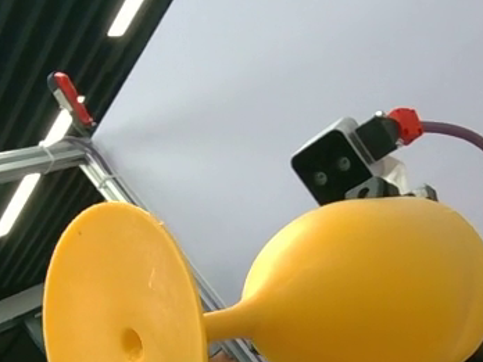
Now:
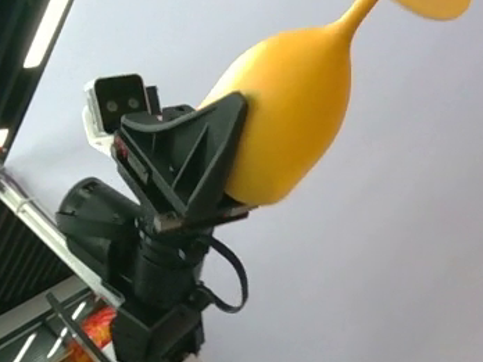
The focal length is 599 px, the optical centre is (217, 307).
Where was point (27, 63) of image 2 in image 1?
[111, 31]
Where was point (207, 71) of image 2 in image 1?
[316, 66]
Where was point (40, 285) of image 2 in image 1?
hidden
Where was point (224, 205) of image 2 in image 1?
moved
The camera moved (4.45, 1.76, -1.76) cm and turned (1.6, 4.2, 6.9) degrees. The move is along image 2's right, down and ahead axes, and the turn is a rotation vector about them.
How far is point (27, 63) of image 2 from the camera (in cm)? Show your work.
Match in image 1: (111, 31)
Lens distortion: small
With the camera's turn undone = (111, 31) rotated by (-1.6, -4.2, -6.9) degrees = (35, 64)
Parallax in x = 35 − 27 = 8 px, too small to triangulate
Estimated depth ≈ 278.9 cm
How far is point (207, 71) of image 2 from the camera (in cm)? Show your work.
Match in image 1: (316, 66)
Lens distortion: small
With the camera's turn undone = (316, 66) rotated by (-1.6, -4.2, -6.9) degrees = (243, 80)
Parallax in x = 243 − 207 = 36 px
Pixels from centre = 243 − 217 = 26 px
Depth = (focal length × move right − pixels from centre × move ahead) ÷ parallax = (599 × 4.45 − 26 × (-1.76)) ÷ 36 = (2665.55 − (-45.76)) ÷ 36 = 2711.31 ÷ 36 = 75.3 cm
